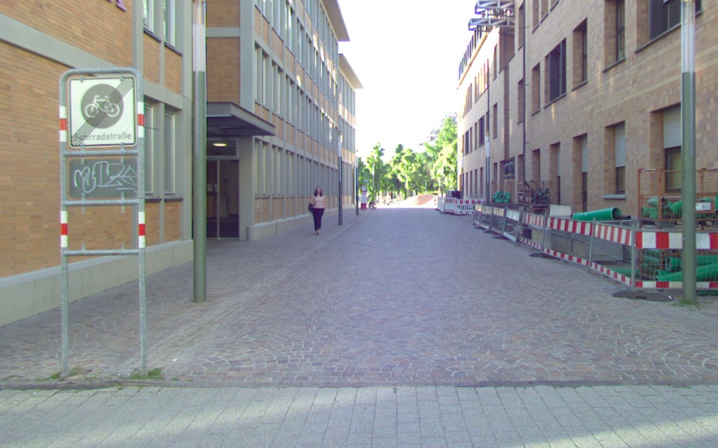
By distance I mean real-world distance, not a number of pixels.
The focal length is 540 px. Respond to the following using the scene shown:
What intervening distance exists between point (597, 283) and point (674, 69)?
592 cm

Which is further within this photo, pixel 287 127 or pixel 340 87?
pixel 340 87

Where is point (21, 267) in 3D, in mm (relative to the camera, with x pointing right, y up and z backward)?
(-4390, -538, -7390)

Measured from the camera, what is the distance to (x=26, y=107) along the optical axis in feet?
24.2

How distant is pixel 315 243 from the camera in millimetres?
16953

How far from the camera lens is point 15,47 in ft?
23.2

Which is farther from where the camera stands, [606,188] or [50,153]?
[606,188]

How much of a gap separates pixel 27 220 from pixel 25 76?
73.1 inches

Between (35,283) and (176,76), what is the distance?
6233 mm

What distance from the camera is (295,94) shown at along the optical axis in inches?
984

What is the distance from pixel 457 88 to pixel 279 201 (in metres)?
38.8

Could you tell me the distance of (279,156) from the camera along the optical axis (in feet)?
74.4

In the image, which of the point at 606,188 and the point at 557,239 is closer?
the point at 557,239

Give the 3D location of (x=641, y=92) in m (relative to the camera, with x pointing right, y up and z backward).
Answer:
(7.21, 3.25, -13.13)

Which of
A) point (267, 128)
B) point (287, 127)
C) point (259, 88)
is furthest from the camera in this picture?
point (287, 127)

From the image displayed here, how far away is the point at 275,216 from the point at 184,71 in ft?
32.2

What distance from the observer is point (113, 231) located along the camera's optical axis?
31.6 ft

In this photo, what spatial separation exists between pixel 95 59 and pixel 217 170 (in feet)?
46.0

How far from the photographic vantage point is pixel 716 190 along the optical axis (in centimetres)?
859

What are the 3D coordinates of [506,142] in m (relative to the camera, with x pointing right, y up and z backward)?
(8.80, 4.75, -31.28)

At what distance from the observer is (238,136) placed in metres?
17.8

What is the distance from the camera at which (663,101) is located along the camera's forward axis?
12110mm

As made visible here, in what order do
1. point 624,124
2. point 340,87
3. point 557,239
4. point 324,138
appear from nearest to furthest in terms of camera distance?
point 557,239 < point 624,124 < point 324,138 < point 340,87
